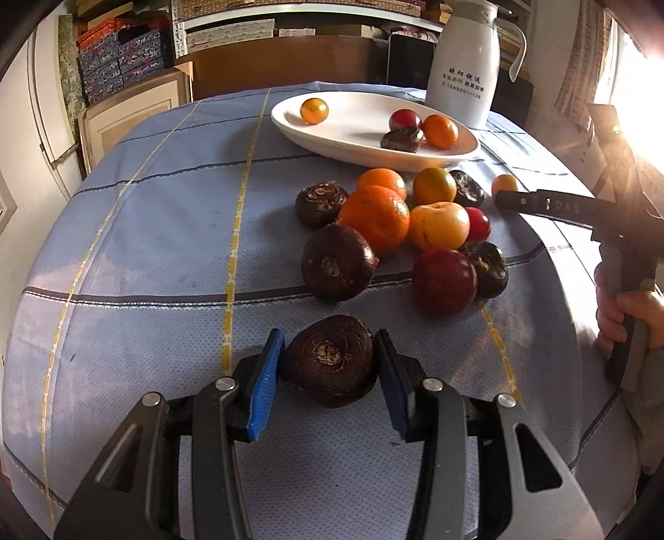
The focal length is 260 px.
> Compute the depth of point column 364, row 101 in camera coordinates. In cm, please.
Approximately 34.1 cm.
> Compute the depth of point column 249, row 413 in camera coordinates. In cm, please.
Approximately 6.6 cm.
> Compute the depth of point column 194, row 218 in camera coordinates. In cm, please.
Approximately 18.6 cm.
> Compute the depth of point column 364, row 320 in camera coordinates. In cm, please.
Approximately 13.8 cm.
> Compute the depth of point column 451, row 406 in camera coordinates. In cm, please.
Approximately 6.4 cm.
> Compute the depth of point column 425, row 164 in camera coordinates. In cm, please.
Approximately 19.6 cm.
